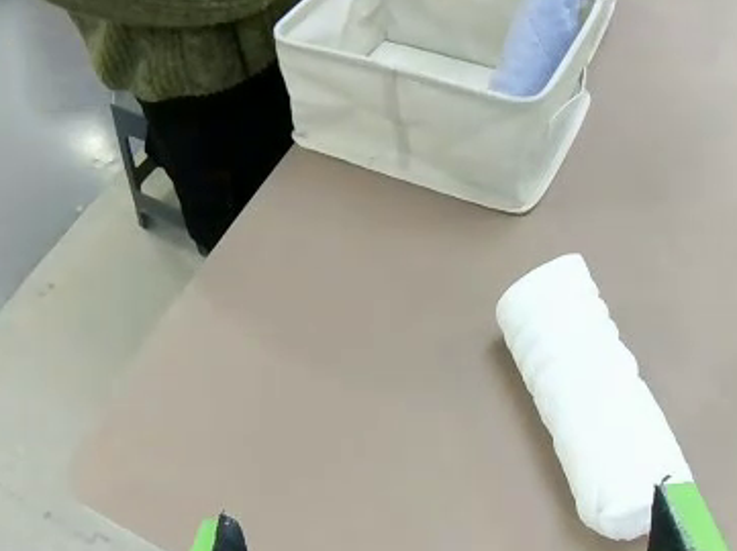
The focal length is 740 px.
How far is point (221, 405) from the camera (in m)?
0.61
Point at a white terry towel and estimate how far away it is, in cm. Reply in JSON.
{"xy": [615, 447], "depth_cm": 49.0}
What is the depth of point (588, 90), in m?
0.81
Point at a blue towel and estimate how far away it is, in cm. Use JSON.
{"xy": [548, 23], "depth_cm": 65.9}
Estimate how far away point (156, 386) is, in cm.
63.0
